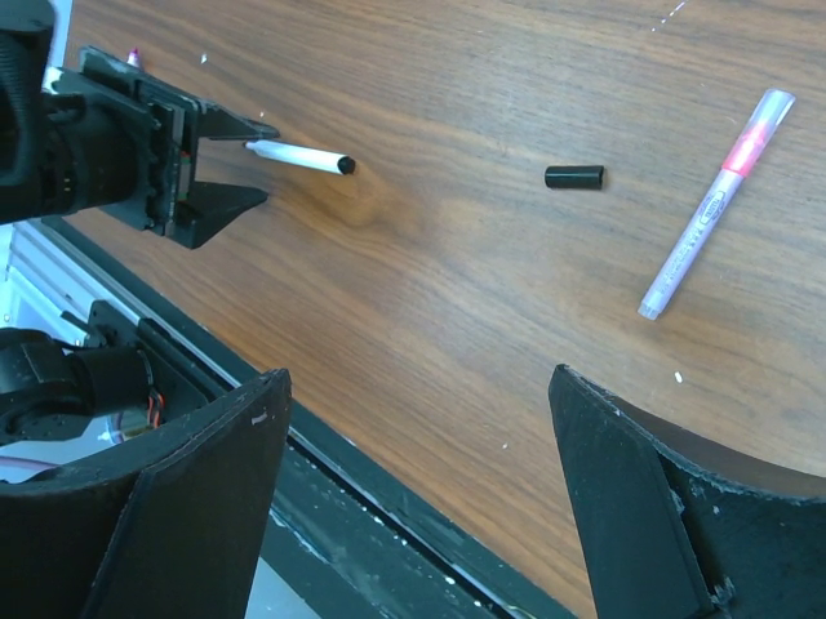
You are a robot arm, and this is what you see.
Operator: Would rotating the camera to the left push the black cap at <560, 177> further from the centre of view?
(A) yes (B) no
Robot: A
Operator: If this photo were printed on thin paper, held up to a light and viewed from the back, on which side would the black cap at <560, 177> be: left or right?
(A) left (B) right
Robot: A
